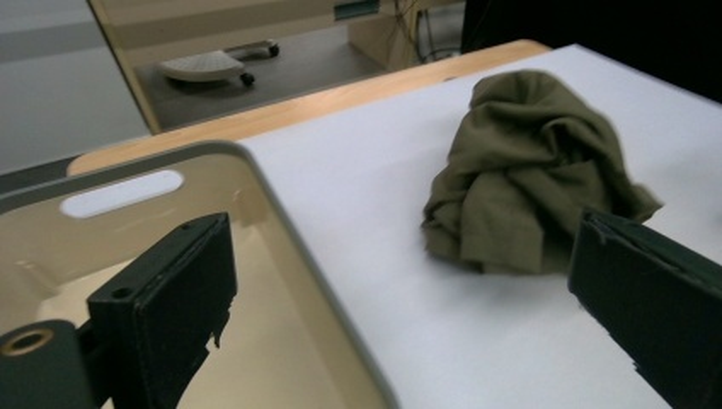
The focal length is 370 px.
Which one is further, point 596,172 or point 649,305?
point 596,172

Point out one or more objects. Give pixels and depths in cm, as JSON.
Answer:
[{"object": "cloth", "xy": [527, 179], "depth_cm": 27.4}]

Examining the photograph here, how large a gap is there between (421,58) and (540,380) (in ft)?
6.13

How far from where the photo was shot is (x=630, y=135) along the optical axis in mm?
462

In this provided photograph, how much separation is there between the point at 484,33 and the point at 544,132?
1.41 m

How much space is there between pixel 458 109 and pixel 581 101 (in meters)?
0.24

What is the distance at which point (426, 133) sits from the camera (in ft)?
1.51

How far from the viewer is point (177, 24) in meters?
1.24

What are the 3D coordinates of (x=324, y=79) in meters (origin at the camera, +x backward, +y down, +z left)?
(-1.849, -0.628, 0.186)

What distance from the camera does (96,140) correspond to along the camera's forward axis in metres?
1.30

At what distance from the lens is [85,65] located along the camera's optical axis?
114.7 centimetres

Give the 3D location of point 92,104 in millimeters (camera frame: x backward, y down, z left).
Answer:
(-1226, -334, 898)

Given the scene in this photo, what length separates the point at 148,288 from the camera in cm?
6.2

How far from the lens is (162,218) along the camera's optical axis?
312 millimetres

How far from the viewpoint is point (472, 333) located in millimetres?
276

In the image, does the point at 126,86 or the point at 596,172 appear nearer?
the point at 596,172

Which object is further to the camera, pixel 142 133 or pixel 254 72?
pixel 254 72

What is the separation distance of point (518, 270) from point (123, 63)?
1.41m
